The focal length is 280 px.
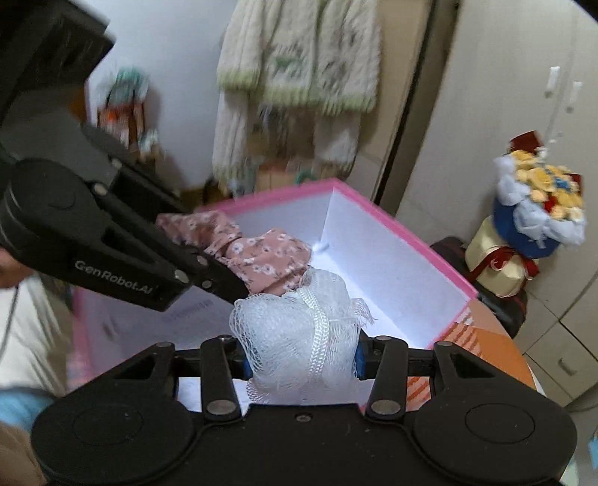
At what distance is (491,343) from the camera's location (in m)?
0.324

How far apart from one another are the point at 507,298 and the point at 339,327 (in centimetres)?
71.7

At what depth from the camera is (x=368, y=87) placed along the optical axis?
0.801 metres

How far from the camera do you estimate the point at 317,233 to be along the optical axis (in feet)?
1.182

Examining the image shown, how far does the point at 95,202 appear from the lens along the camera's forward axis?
0.087 meters

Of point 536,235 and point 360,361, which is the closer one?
point 360,361

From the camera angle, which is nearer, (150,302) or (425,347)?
(150,302)

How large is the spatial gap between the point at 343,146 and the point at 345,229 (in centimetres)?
85.7

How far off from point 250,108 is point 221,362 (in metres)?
0.920

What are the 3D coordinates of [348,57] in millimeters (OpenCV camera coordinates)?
(159, -704, 754)

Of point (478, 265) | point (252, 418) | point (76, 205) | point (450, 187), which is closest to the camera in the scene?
point (252, 418)

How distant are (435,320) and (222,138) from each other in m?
0.853

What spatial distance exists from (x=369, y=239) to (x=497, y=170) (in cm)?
40.1

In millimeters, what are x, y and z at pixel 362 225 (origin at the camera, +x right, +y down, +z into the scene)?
(68, -42, 308)

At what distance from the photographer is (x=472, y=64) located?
0.526m

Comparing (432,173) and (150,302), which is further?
(432,173)

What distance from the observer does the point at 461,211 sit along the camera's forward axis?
2.531 ft

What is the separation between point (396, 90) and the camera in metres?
0.843

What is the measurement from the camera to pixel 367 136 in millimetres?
1037

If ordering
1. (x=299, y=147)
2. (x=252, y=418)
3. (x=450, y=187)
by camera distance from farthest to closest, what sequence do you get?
(x=299, y=147)
(x=450, y=187)
(x=252, y=418)

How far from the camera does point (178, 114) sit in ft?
3.774

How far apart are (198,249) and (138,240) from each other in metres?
0.034

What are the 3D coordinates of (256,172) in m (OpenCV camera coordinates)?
(-0.183, -0.366, 1.071)
